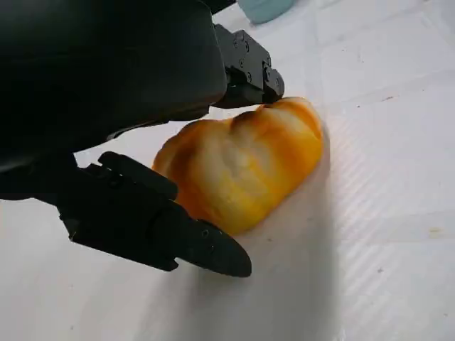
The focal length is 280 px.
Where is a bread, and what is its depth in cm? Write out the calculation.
Pixel: (234, 167)
Edges: (217, 120), (282, 199)
Size in pixels = sqrt((282 - 217)**2 + (199 - 120)**2) = 102 px
Physical size ~ 5.3 cm
Depth = focal length * physical size / size in pixels = 280 * 5.3 / 102 = 14.5 cm
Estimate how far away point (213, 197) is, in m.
0.134
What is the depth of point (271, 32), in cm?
32.6
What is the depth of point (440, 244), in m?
0.106
